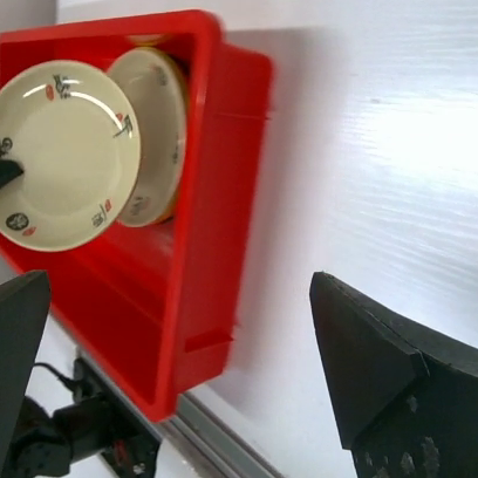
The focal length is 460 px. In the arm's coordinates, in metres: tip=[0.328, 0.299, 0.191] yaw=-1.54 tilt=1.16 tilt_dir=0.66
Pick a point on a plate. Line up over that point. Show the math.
Plate: at (61, 118)
Spot straight below the gripper: (435, 252)
Offset right in the picture ≈ -0.254 m
Offset up in the picture ≈ 0.097 m
Picture right, in the arm's axes = (cos(yaw), sin(yaw)) = (cos(-1.54), sin(-1.54)) = (0.031, -1.000)
Picture up, in the arm's axes = (-sin(yaw), cos(yaw)) = (1.000, 0.031)
Move = offset right × picture right + offset up × picture up = -0.254 × (0.031, -1.000) + 0.097 × (1.000, 0.031) = (0.089, 0.257) m
Goal = tip + move = (0.328, 0.299) + (0.089, 0.257) = (0.417, 0.556) m
Distance to move = √(0.089² + 0.257²) = 0.272 m
Lined up before moving (within 0.02 m)? 0.272 ≥ 0.02, so no
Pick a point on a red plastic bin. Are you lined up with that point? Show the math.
Red plastic bin: at (144, 296)
Spot straight below the gripper: (435, 252)
Offset right in the picture ≈ -0.294 m
Offset up in the picture ≈ -0.070 m
Picture right, in the arm's axes = (cos(yaw), sin(yaw)) = (cos(-1.54), sin(-1.54)) = (0.031, -1.000)
Picture up, in the arm's axes = (-sin(yaw), cos(yaw)) = (1.000, 0.031)
Move = offset right × picture right + offset up × picture up = -0.294 × (0.031, -1.000) + (-0.070) × (1.000, 0.031) = (-0.079, 0.292) m
Goal = tip + move = (0.328, 0.299) + (-0.079, 0.292) = (0.249, 0.591) m
Distance to move = √((-0.079)² + 0.292²) = 0.302 m
Lined up (within 0.02 m)? 0.302 ≥ 0.02, so no
